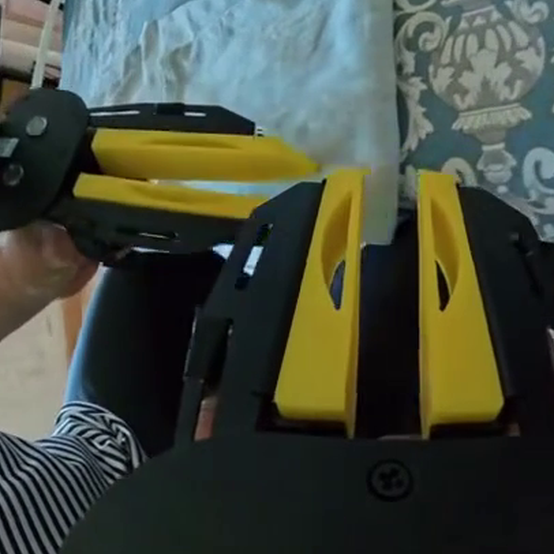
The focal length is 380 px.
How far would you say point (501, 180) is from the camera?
251 mm

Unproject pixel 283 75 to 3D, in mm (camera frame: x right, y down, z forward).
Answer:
(-2, -218, 387)

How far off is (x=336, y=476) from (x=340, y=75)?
35.4cm

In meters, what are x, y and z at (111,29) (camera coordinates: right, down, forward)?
(-0.580, -0.724, 1.024)

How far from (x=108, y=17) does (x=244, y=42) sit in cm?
98.3

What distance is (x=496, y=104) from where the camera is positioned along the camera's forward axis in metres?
0.237

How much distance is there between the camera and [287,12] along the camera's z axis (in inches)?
14.94

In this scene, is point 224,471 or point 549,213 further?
point 549,213

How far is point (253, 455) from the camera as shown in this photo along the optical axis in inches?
2.31

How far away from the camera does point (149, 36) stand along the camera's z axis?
67.6cm

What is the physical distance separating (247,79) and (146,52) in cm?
39.6

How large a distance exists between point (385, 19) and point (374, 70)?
0.058m

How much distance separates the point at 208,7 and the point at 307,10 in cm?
25.7

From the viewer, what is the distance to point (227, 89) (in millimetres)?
469

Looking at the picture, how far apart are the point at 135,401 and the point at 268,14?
2.074ft

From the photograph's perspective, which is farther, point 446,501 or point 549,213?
point 549,213

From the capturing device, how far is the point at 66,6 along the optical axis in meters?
1.542

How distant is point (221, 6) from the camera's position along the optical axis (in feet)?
1.605

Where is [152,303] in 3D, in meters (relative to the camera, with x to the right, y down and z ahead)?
(-0.257, 0.060, 0.796)

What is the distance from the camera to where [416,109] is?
28.9 centimetres
